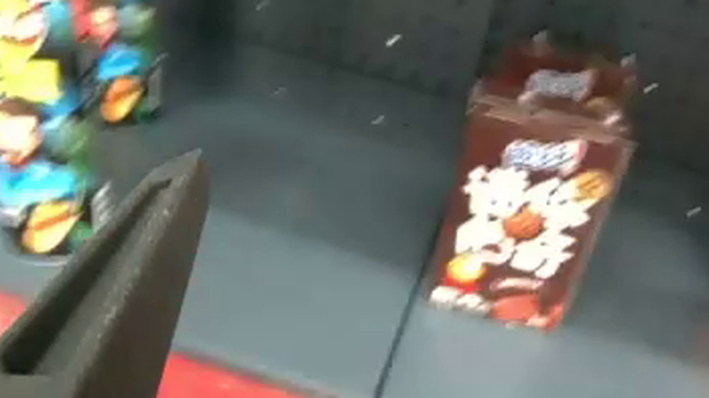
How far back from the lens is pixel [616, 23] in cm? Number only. 46.6
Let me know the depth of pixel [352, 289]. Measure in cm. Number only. 41.5
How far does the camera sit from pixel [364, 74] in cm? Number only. 55.8
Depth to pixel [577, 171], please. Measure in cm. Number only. 33.4
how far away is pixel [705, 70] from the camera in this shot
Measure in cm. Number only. 46.1
